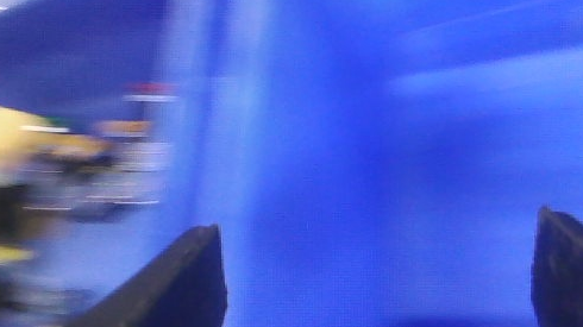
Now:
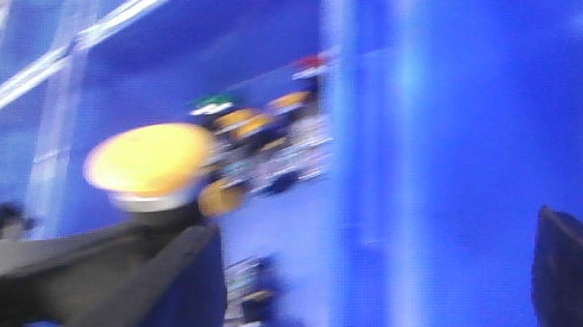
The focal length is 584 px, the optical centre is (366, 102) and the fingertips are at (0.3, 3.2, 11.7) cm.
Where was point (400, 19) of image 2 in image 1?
[245, 51]
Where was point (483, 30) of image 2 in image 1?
[318, 74]
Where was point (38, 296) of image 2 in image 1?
out of view
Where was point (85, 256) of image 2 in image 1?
out of view
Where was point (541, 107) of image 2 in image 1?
[363, 148]
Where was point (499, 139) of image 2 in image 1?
[325, 168]
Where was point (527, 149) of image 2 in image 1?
[349, 181]
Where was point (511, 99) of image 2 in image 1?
[337, 136]
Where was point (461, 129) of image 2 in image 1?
[291, 153]
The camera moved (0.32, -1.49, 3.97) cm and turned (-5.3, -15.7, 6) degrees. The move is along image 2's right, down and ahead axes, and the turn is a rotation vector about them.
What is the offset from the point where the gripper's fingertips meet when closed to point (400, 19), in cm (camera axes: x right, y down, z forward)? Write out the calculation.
In image 1: (245, 51)
Lens distortion: small
Corrected for the turn = (245, 51) rotated by (5.3, 15.7, -6) degrees = (399, 2)
Shift in y = 2 - 19 = -17 px
Pixels from centre = 2 - 102 = -100 px
Depth = (focal length * move down - pixels from centre * move ahead) / shift = (584 * (-1.49) - (-100) * 3.97) / (-17) = (-870.16 - (-397)) / (-17) = -473.16 / (-17) = 27.8 cm
Right of the camera = (x - centre x) * depth / focal length = (400 - 366) * 27.8 / 584 = 1.6 cm
Down from the camera = (y - centre y) * depth / focal length = (19 - 102) * 27.8 / 584 = -4.0 cm
From the fingertips = (right, down, depth) - fingertips = (1.6, -4.0, 27.8) - (0.3, 3.2, 11.7) = (1.3, -7.2, 16.1) cm
Would closing now pinch that exact spot? no
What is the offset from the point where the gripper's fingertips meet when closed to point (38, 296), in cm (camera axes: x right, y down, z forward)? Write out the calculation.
In image 1: out of view, so can't triangulate
Estimated depth ≈ 22.2 cm
Right of the camera ≈ -12.3 cm
Down from the camera ≈ 7.3 cm
From the fingertips = (right, down, depth) - fingertips = (-12.3, 7.3, 22.2) - (0.3, 3.2, 11.7) = (-12.6, 4.1, 10.5) cm
Would closing now pinch that exact spot? no
